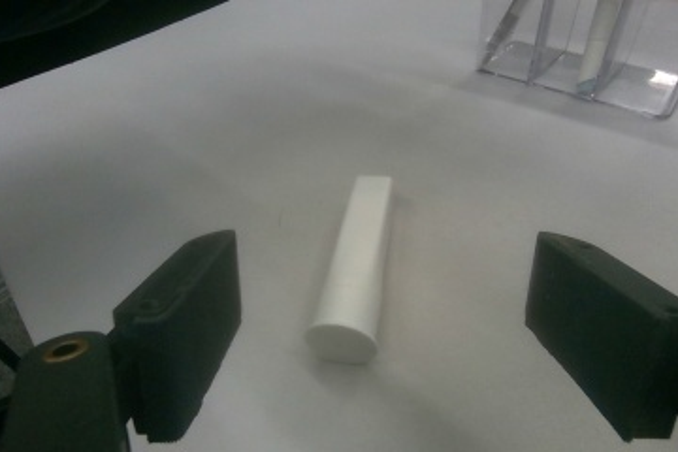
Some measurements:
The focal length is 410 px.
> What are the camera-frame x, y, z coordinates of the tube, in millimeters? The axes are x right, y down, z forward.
(4, 19, 159)
